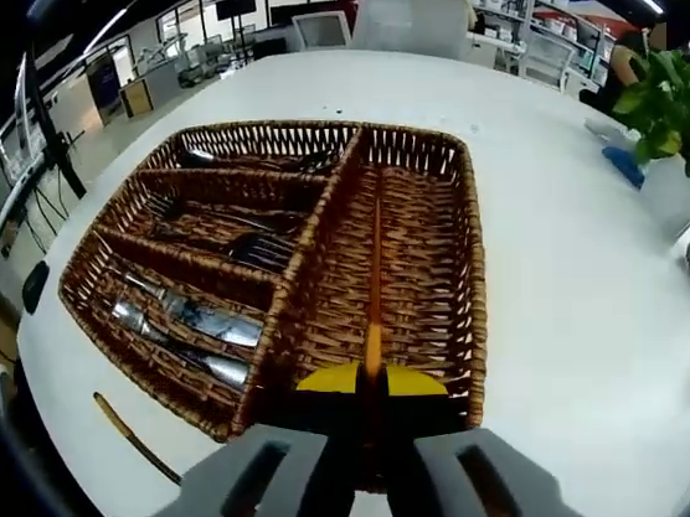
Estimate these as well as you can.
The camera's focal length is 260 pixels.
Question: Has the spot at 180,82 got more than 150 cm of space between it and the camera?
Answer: yes

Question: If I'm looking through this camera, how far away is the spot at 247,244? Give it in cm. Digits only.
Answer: 19.1

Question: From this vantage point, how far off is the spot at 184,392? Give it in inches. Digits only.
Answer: 5.2

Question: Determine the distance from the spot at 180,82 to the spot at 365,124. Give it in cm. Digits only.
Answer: 604.7

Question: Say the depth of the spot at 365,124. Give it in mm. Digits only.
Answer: 216

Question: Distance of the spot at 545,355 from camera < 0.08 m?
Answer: no

